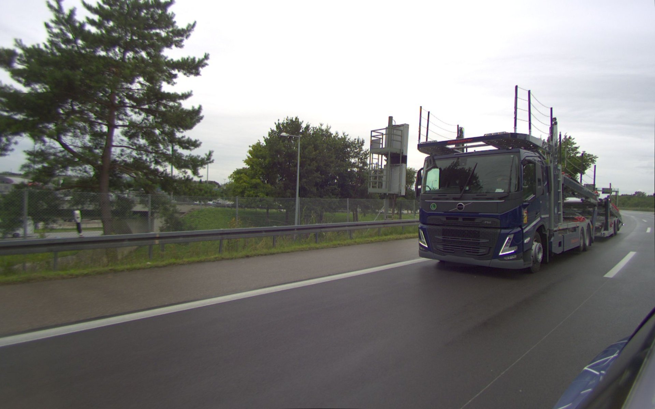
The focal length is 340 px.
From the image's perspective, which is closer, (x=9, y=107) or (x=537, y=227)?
(x=537, y=227)

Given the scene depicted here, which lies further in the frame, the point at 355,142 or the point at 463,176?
the point at 355,142

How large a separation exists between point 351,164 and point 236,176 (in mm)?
16564

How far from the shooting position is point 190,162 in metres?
13.8

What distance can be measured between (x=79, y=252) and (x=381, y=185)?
1409 centimetres

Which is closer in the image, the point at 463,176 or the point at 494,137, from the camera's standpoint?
the point at 494,137

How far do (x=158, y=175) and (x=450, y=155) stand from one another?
35.7ft

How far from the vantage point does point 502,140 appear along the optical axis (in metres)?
7.43

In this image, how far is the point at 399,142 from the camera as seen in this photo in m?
18.0

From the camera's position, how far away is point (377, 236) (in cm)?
1510

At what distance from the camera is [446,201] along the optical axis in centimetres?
806

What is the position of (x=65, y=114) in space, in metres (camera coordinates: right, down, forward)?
(-9.18, -2.96, 12.06)

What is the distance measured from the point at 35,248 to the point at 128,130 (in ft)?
25.2

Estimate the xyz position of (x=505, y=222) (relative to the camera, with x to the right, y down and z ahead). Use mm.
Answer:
(3803, 430, 7076)

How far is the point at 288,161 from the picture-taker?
121ft

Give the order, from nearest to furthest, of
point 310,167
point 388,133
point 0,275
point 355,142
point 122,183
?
1. point 0,275
2. point 122,183
3. point 388,133
4. point 310,167
5. point 355,142

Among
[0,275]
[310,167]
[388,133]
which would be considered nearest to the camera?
[0,275]

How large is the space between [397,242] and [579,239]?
231 inches

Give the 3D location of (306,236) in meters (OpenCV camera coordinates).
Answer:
(-0.69, 1.44, 14.06)

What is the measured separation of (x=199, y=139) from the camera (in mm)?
15259

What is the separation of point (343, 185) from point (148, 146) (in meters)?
36.0

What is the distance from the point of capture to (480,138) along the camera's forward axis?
7.46 meters

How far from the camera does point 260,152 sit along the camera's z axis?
126 ft
